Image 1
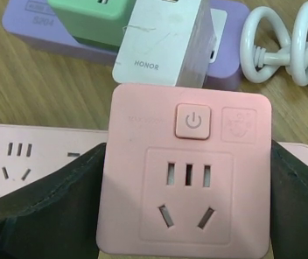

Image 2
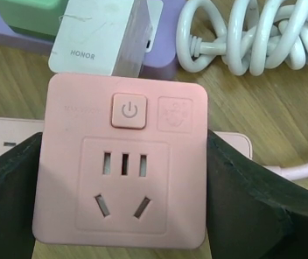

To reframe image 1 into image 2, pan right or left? Right
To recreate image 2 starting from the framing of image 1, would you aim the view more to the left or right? Right
